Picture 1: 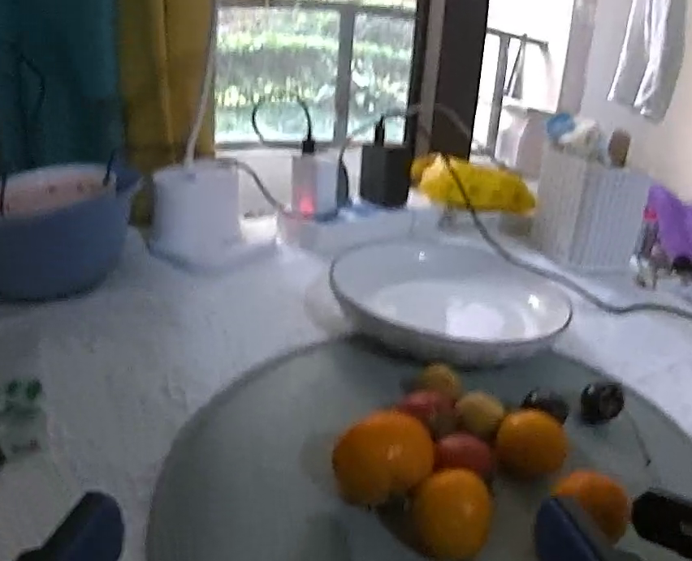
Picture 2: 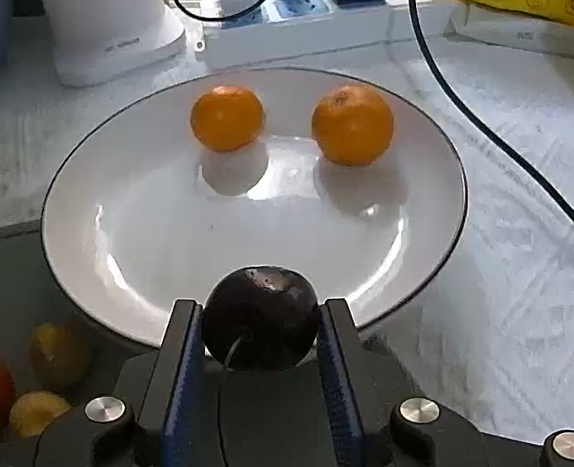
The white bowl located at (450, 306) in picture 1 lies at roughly thirty-seven centimetres from the camera.
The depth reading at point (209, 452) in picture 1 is twenty-two centimetres.
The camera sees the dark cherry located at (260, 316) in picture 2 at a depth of eleven centimetres.
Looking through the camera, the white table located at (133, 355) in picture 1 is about twenty-nine centimetres away.
